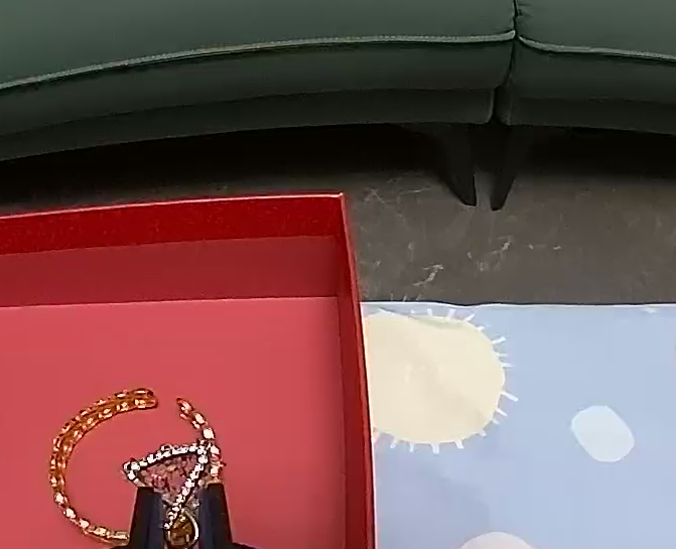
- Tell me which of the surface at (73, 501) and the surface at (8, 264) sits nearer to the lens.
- The surface at (73, 501), it seems.
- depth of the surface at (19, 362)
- It's 219 millimetres away.
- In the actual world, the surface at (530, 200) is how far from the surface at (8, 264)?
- I get 844 millimetres.
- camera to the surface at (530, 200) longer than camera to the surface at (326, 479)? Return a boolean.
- true
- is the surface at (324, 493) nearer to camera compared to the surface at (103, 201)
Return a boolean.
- true
